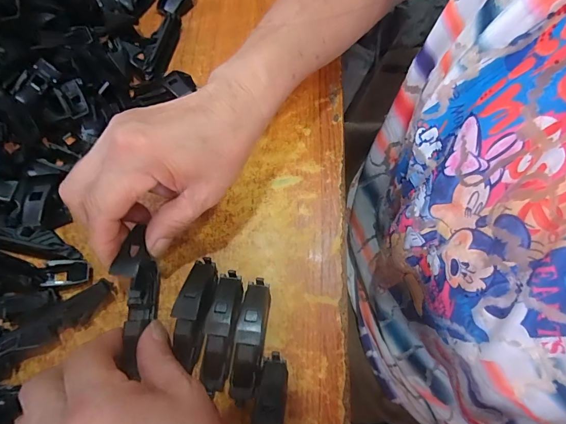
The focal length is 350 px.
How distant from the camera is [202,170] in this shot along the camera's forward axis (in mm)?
217

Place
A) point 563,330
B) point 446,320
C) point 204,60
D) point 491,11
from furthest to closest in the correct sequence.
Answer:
point 204,60 > point 446,320 > point 491,11 > point 563,330

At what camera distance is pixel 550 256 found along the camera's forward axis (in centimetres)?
16.9

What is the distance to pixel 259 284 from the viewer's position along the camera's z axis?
0.258 meters

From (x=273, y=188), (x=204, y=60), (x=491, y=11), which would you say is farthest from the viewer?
(x=204, y=60)

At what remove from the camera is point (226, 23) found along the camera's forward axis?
37.2 centimetres

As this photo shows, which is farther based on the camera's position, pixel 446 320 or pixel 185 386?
pixel 446 320

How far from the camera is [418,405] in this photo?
1.152 feet

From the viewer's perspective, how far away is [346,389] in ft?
0.782

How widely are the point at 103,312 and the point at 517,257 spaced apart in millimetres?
278

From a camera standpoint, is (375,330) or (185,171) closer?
(185,171)

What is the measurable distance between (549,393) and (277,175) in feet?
0.764

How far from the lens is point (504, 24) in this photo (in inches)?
7.09

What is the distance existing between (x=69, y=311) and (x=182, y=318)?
80mm

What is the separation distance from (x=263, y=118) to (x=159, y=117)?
6.5cm

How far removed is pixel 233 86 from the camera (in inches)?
9.18

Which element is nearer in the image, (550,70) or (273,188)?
(550,70)

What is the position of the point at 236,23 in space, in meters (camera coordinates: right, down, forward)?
(-0.048, -0.198, 0.374)

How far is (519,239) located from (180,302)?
0.699 feet

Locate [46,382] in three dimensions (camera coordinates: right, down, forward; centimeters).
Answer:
(-13.2, 9.6, 20.2)

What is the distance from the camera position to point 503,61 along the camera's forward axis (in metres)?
0.194

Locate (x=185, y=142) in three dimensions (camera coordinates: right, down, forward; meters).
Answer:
(-0.055, -0.040, 0.204)

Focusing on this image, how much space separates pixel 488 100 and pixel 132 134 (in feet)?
0.667
